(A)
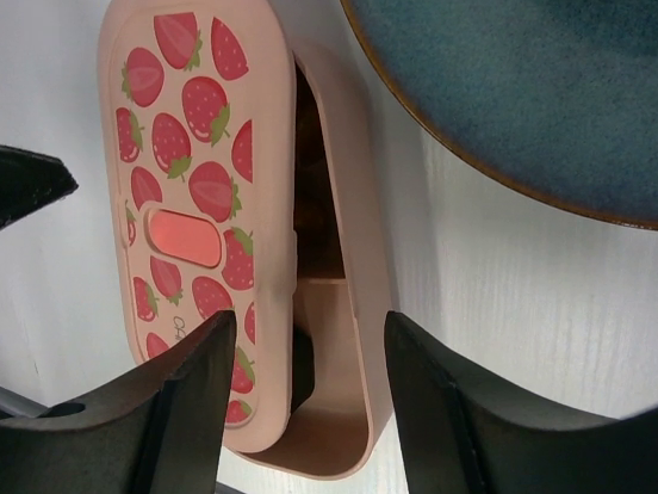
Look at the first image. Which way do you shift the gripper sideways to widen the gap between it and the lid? right
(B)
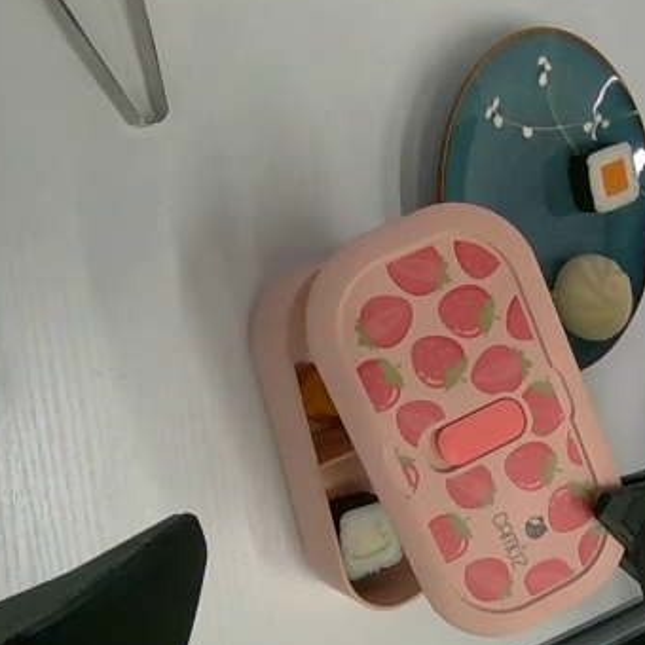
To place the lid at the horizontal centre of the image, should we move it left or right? left
